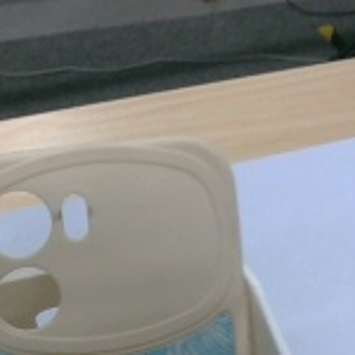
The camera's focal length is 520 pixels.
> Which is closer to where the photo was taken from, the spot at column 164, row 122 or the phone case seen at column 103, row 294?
phone case seen at column 103, row 294
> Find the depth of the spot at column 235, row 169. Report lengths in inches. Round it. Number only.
13
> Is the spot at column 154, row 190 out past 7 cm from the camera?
yes
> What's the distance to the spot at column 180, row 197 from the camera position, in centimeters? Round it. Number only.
15
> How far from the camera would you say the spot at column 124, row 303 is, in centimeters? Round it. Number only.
15
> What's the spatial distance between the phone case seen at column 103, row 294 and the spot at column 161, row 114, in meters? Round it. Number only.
0.25
